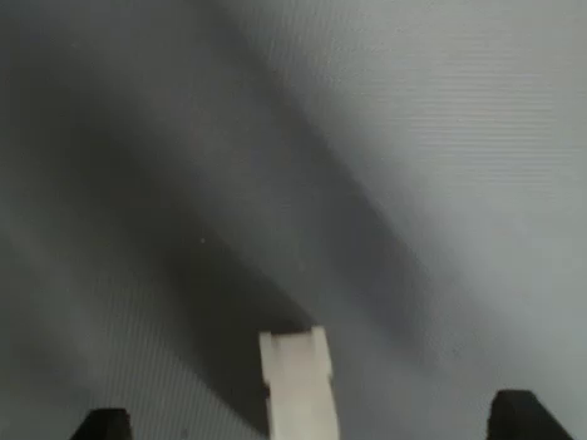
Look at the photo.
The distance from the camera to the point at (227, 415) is 14cm.
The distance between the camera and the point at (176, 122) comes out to 12cm.
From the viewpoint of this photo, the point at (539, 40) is 12cm away.
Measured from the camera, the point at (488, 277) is 13cm away.
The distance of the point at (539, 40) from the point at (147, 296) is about 7cm.
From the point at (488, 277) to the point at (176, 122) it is 6cm.
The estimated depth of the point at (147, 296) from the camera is 13cm.
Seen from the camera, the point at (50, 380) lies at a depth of 13cm.
